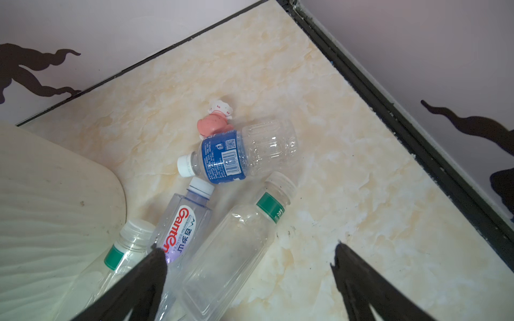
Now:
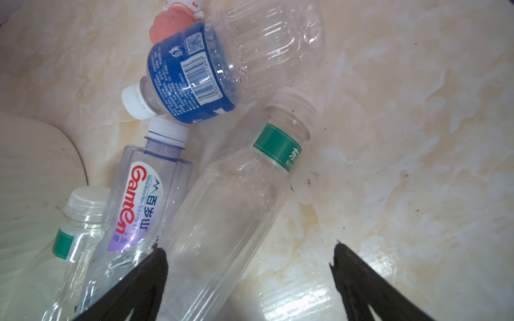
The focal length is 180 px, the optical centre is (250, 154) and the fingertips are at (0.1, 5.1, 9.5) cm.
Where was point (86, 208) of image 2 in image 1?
[136, 233]
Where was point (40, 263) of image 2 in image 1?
[91, 271]
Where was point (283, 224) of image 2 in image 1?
[270, 262]
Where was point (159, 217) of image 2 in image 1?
[189, 244]
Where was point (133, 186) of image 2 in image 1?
[179, 221]
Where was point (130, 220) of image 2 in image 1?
[172, 243]
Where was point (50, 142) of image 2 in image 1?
[110, 182]
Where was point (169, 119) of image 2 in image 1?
[203, 179]
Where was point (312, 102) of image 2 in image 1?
[292, 183]
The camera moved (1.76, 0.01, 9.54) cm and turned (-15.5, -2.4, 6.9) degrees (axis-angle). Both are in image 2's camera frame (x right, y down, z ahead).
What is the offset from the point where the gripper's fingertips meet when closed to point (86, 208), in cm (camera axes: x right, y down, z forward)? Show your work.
Match in image 1: (136, 233)
Lens distortion: small
Without the rotation = (136, 233) rotated by (15.5, 2.4, -6.9) degrees = (161, 190)
Parallax in x = 161 - 86 = 75 px
Pixels from centre = 161 - 250 = -89 px
Depth = (focal length * move right - pixels from centre * move ahead) / parallax = (180 * 1.76 - (-89) * 9.54) / 75 = (316.8 - (-849.06)) / 75 = 1165.86 / 75 = 15.5 cm
Right of the camera ≈ -14.1 cm
Down from the camera ≈ 4.4 cm
From the fingertips = (right, down, depth) - fingertips = (-14.1, 4.4, 15.5) - (0.1, 5.1, 9.5) = (-14.2, -0.7, 6.0) cm
Between the fingers? no
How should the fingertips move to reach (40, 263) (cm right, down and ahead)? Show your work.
Match in image 1: (91, 271)
Lens distortion: small
Without the rotation = (91, 271) rotated by (15.5, 2.4, -6.9) degrees = (133, 223)
Parallax in x = 133 - 40 = 93 px
Pixels from centre = 133 - 250 = -117 px
Depth = (focal length * move right - pixels from centre * move ahead) / parallax = (180 * 1.76 - (-117) * 9.54) / 93 = (316.8 - (-1116.18)) / 93 = 1432.98 / 93 = 15.4 cm
Right of the camera ≈ -18.0 cm
Down from the camera ≈ 8.7 cm
From the fingertips = (right, down, depth) - fingertips = (-18.0, 8.7, 15.4) - (0.1, 5.1, 9.5) = (-18.1, 3.6, 5.9) cm
Between the fingers? no
